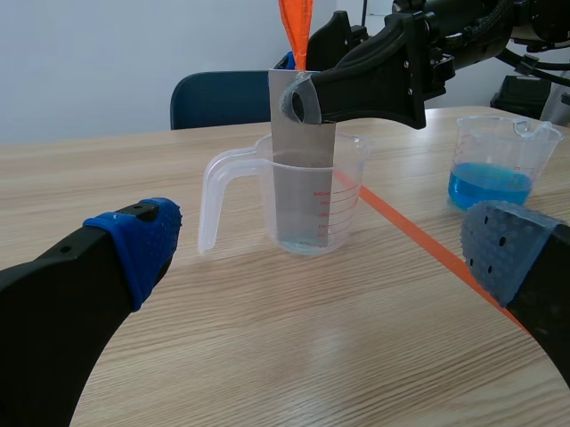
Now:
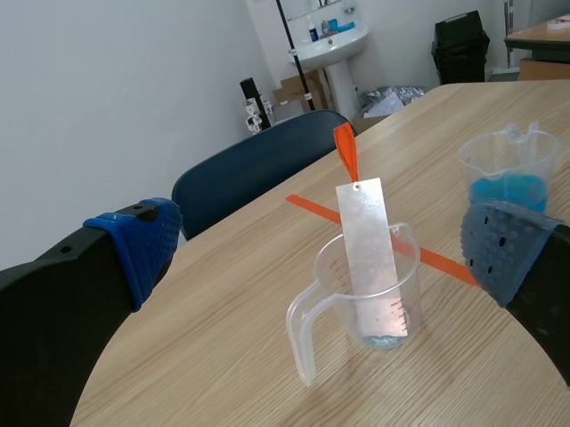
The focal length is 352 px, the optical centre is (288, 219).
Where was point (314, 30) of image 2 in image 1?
hidden
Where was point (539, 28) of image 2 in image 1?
out of view
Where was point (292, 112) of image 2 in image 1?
hidden
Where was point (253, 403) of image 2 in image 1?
hidden
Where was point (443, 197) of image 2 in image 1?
[428, 175]
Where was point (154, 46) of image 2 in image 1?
out of view
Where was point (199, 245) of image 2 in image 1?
[178, 136]
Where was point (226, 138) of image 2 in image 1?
hidden
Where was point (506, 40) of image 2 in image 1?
[563, 95]
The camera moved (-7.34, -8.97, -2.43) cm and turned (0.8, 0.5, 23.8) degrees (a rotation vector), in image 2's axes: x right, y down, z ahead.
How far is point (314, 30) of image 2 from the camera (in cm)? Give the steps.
Same point in image 1: hidden, so can't triangulate
Depth by eye: about 244.5 cm
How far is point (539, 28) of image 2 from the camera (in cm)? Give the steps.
Same point in image 1: out of view, so can't triangulate
Depth by eye: about 97.2 cm
